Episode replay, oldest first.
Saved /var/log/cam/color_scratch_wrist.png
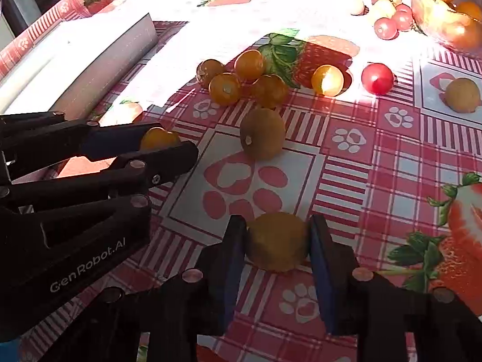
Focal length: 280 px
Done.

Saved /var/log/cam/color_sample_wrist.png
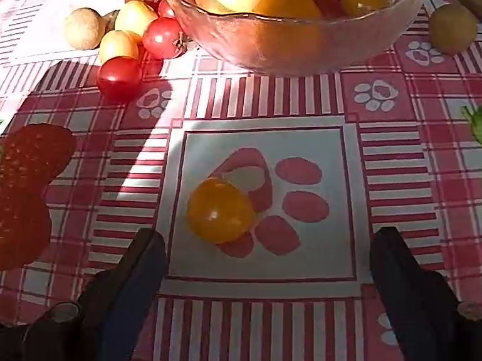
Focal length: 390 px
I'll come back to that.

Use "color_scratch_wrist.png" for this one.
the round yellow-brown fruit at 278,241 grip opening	2.4cm
